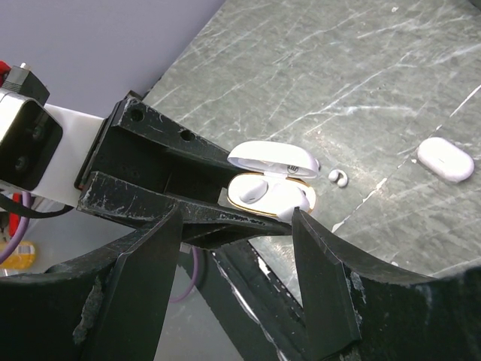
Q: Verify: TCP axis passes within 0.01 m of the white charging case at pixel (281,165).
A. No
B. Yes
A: A
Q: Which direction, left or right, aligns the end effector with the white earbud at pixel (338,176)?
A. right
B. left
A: A
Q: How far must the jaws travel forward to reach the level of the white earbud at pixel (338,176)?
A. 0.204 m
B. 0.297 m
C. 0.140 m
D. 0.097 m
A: A
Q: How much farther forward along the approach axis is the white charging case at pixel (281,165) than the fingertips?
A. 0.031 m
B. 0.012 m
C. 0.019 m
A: A
